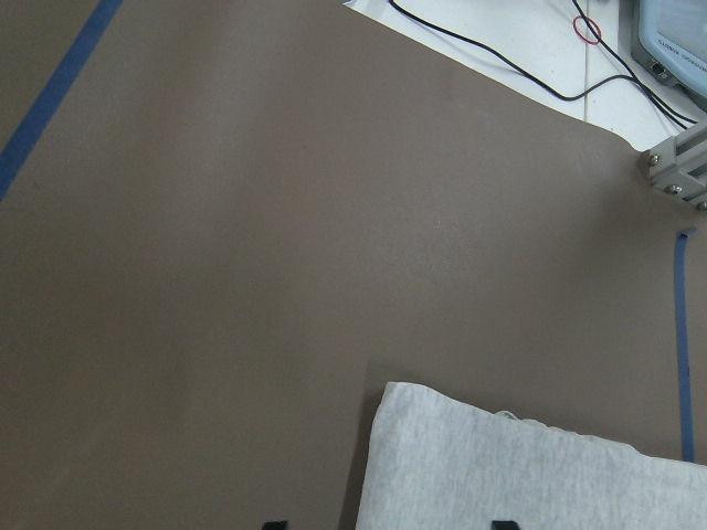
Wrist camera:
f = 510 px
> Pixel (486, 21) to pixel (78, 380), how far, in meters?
~0.530 m
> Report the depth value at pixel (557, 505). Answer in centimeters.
Around 26.4 cm.
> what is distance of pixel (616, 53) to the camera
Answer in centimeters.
About 62.0 cm from the camera.
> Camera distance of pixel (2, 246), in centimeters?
About 21.4 cm from the camera.
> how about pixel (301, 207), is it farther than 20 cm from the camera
yes
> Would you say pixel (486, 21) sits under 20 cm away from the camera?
no
